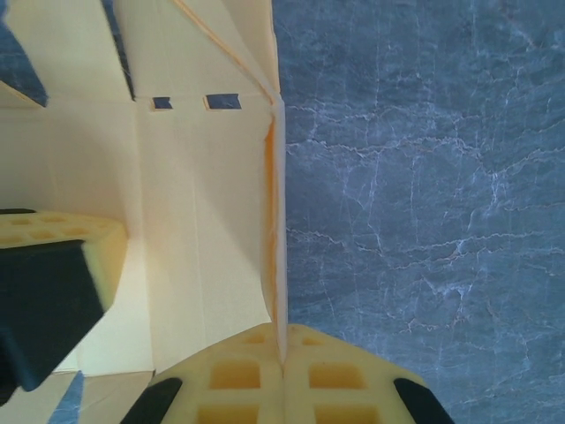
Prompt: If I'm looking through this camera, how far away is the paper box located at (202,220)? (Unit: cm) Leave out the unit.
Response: 17

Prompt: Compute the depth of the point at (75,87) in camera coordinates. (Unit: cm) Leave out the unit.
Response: 15

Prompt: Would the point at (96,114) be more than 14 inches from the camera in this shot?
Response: Nope.

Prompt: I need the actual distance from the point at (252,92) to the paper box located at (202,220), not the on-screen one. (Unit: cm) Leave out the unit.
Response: 7

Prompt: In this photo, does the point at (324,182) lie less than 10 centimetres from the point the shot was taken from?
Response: Nope.

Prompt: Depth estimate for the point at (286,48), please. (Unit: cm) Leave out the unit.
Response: 17

